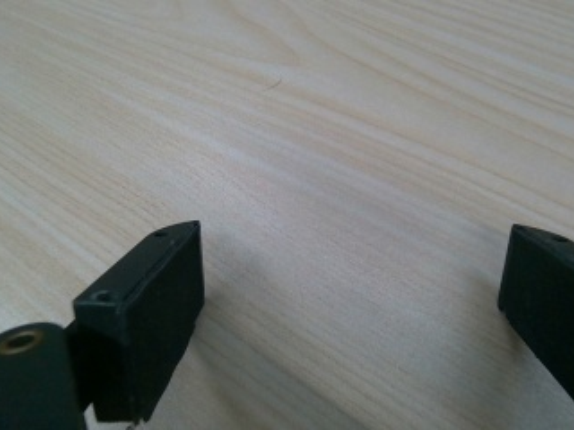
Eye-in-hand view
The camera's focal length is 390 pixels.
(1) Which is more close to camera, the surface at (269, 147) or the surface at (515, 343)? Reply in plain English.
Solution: The surface at (515, 343) is closest.
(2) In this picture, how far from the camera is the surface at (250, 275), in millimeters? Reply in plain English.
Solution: 108mm.
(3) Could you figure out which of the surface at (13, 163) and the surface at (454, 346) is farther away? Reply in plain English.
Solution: I'd go with the surface at (13, 163).
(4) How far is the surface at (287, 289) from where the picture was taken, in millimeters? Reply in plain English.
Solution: It's 106mm away.
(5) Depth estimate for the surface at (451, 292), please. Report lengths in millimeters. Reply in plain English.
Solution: The camera is 102mm from the surface at (451, 292).
